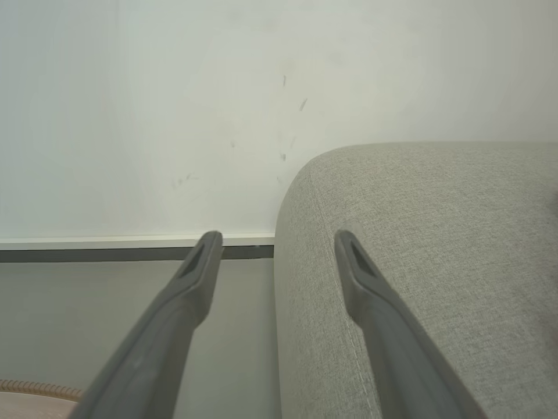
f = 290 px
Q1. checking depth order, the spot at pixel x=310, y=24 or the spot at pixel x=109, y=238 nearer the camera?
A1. The spot at pixel x=310, y=24.

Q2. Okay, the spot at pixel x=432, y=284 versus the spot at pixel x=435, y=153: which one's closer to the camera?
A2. The spot at pixel x=432, y=284.

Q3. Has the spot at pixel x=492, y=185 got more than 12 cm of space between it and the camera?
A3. Yes.

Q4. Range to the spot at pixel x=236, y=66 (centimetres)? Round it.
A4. About 44 cm.

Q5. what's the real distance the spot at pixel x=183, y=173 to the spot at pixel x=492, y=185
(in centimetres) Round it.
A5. About 47 cm.

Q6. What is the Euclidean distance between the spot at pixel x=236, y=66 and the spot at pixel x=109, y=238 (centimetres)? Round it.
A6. About 44 cm.

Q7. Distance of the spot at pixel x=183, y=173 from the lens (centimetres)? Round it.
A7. About 53 cm.

